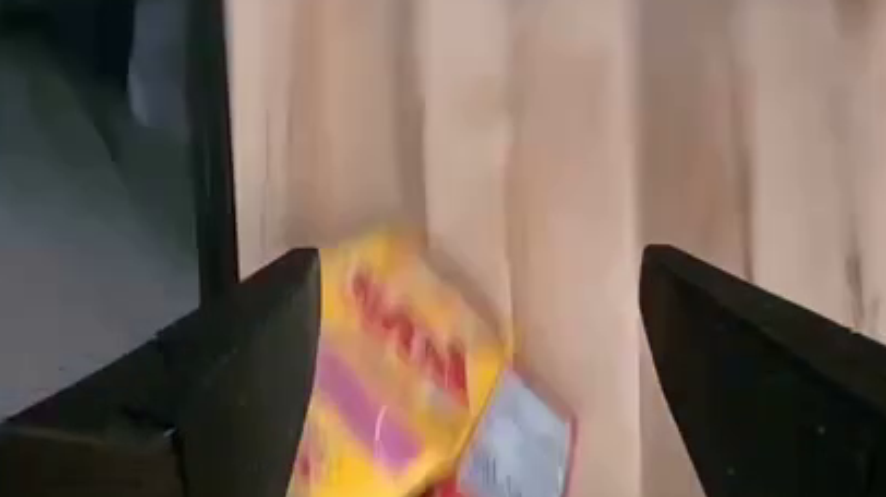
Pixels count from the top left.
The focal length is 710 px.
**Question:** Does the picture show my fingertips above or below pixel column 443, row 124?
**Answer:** Below

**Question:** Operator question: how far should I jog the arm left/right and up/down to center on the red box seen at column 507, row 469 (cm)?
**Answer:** Right 1.6 cm, down 12.0 cm

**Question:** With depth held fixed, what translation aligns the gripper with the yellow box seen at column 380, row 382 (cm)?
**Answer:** Left 2.3 cm, down 7.9 cm

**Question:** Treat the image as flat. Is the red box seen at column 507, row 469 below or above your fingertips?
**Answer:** Below

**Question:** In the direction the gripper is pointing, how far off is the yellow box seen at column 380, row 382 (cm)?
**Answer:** Approximately 7.5 cm

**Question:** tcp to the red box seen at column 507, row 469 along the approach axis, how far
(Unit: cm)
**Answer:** Approximately 8.2 cm

